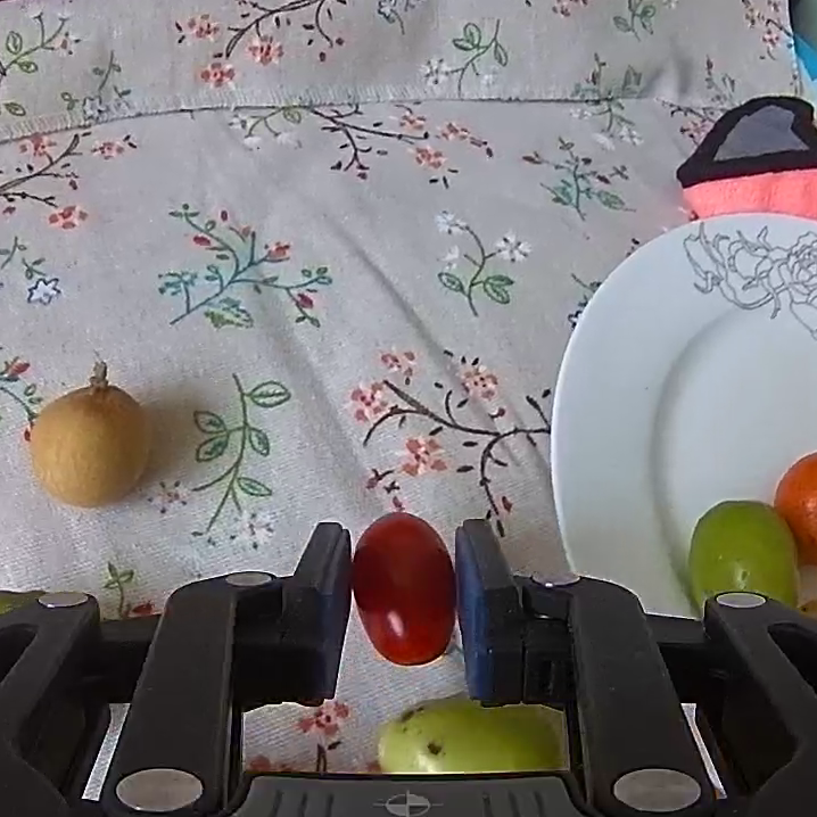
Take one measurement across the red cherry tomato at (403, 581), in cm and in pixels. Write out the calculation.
Physical size ~ 2.7 cm
Edge pixels: (403, 513), (403, 665)
Size in pixels = 665 - 513 = 152 px
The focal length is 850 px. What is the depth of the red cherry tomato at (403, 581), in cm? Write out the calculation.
Depth = focal length * physical size / size in pixels = 850 * 2.7 / 152 = 15.1 cm
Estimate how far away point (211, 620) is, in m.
0.094
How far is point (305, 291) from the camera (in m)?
0.236
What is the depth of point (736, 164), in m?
0.282
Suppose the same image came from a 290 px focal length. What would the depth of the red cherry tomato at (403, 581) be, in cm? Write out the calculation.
Depth = focal length * physical size / size in pixels = 290 * 2.7 / 152 = 5.2 cm
